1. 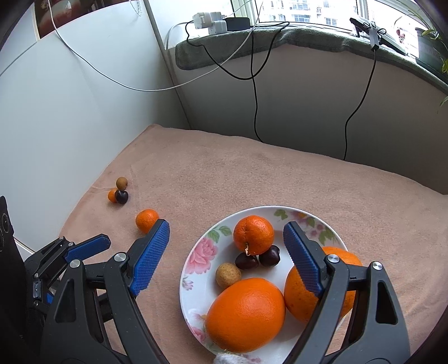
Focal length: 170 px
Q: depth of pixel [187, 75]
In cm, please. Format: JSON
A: {"value_cm": 42.3}
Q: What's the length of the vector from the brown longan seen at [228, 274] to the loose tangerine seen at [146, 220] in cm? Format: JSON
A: {"value_cm": 13.7}
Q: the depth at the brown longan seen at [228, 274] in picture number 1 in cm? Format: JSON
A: {"value_cm": 15.2}
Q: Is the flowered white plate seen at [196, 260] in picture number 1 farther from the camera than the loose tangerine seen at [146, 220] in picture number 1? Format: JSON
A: {"value": false}
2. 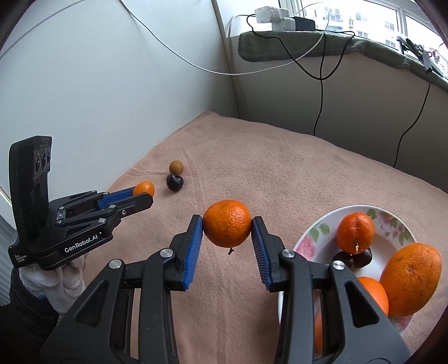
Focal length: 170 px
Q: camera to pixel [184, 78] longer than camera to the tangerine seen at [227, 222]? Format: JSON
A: {"value": true}
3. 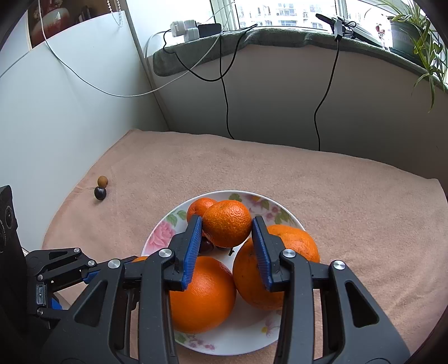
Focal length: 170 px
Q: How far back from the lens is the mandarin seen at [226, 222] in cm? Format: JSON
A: {"value_cm": 11.3}
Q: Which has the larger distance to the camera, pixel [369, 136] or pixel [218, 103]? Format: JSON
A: {"value": "pixel [218, 103]"}
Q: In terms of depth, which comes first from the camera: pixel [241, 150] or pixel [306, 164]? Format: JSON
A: {"value": "pixel [306, 164]"}
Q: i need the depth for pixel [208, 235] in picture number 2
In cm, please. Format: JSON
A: {"value_cm": 11.8}
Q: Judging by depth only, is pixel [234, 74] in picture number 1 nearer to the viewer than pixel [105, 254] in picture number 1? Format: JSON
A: {"value": false}
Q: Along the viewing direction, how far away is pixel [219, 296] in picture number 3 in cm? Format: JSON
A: {"value_cm": 10.4}
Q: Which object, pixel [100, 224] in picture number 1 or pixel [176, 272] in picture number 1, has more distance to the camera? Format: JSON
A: {"value": "pixel [100, 224] in picture number 1"}
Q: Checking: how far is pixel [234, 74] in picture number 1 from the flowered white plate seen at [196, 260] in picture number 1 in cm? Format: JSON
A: {"value_cm": 38.6}
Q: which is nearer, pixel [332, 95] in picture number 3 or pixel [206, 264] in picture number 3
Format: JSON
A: {"value": "pixel [206, 264] in picture number 3"}
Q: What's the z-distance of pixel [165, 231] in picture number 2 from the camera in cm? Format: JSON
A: {"value_cm": 21.6}
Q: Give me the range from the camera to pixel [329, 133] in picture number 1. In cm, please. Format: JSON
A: {"value_cm": 34.1}
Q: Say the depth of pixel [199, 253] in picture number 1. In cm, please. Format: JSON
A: {"value_cm": 17.2}
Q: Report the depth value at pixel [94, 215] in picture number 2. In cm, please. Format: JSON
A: {"value_cm": 12.0}
